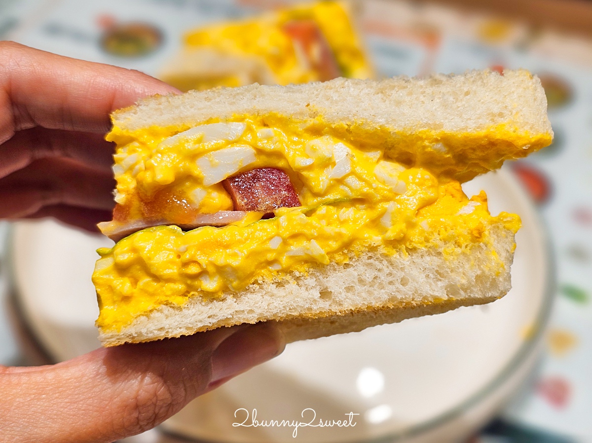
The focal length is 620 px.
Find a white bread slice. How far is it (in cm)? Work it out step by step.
Location: (387, 114)
Edge pixels: (118, 111), (547, 120)
Size in pixels = √((547 − 118)² + (120 − 111)²) = 429 px
True size ≈ 11.1 cm
Distance from the camera = focal length × true size ÷ size in pixels = 620 × 11.1 ÷ 429 = 16.0 cm
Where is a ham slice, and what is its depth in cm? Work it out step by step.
Location: (196, 222)
Edge pixels: (100, 230), (245, 214)
Size in pixels = √((245 − 100)² + (230 − 214)²) = 146 px
True size ≈ 3.8 cm
Distance from the camera = focal length × true size ÷ size in pixels = 620 × 3.8 ÷ 146 = 16.1 cm
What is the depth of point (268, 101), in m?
0.16
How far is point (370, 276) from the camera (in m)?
0.16
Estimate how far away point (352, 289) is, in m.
0.16
